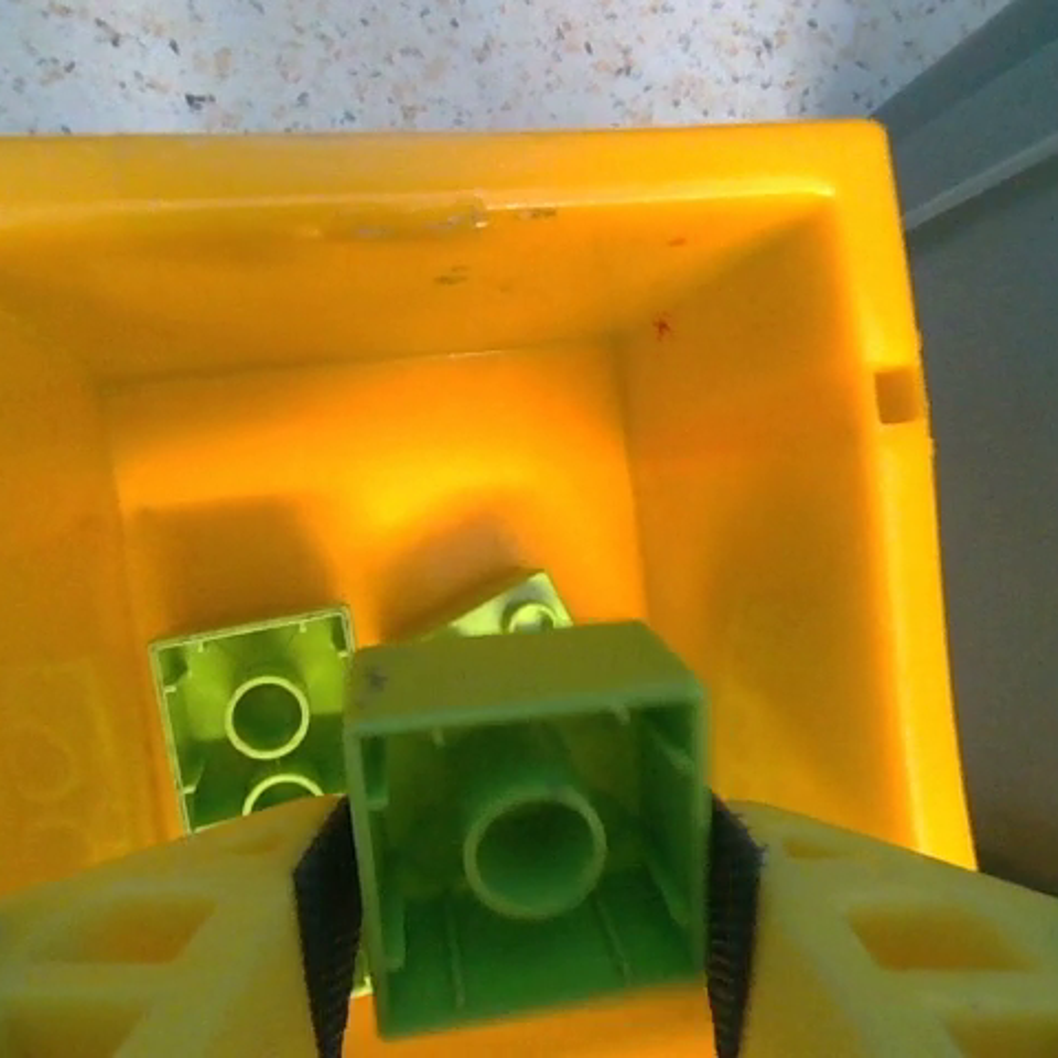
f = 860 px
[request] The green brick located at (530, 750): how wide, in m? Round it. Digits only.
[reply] 0.03
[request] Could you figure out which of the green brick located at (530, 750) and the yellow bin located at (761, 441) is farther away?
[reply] yellow bin
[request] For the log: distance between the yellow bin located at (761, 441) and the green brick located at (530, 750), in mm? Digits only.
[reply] 63
